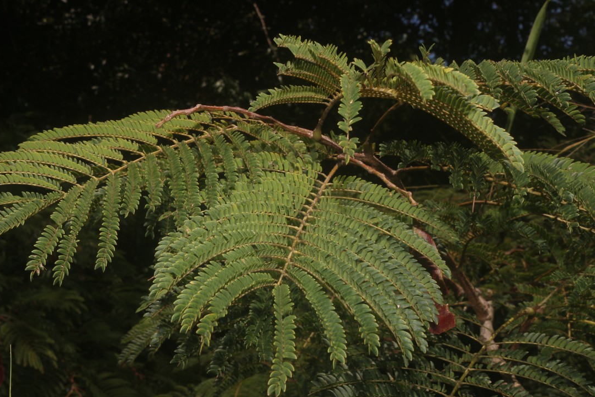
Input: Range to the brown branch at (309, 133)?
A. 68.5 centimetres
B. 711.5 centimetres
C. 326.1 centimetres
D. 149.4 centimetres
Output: A
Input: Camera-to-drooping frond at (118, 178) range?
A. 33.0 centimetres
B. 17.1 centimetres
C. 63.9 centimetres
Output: C
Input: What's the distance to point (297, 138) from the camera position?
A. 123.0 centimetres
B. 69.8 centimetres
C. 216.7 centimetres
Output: B
